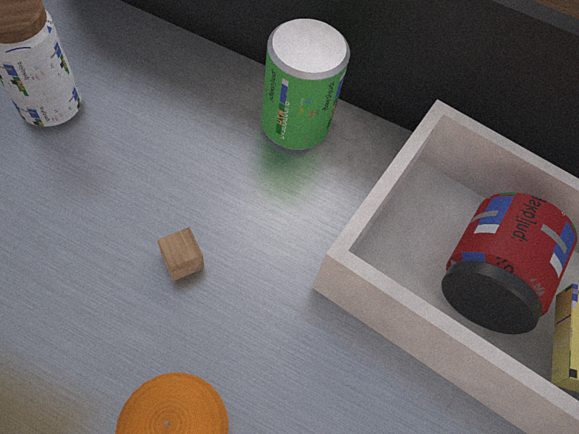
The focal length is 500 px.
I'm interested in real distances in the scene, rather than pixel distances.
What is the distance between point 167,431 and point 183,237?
6.39 inches

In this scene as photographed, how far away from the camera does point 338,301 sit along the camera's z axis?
43.8cm

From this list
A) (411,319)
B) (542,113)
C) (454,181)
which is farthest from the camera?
(454,181)

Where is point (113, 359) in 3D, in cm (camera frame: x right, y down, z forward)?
(-14.2, 11.5, 40.3)

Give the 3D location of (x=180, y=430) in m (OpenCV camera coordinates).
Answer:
(-0.070, 0.137, 0.319)

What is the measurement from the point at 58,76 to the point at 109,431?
311 mm

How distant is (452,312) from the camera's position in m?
0.450

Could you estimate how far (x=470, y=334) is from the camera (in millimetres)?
366

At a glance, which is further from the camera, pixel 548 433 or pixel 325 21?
pixel 325 21

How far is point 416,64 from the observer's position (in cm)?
49.1

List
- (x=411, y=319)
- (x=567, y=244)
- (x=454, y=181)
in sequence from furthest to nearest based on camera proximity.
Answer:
(x=454, y=181), (x=567, y=244), (x=411, y=319)

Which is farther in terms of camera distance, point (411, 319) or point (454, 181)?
point (454, 181)

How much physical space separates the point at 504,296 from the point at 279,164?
0.244 m

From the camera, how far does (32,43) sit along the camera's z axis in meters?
0.415

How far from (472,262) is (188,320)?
0.783 feet

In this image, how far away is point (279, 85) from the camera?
1.465 ft

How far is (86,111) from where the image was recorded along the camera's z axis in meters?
0.516

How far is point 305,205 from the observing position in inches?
19.31

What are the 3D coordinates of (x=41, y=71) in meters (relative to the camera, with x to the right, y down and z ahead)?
(-0.217, -0.128, 0.438)

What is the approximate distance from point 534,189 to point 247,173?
274mm

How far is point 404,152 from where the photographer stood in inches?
17.30

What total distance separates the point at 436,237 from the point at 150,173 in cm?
28.7
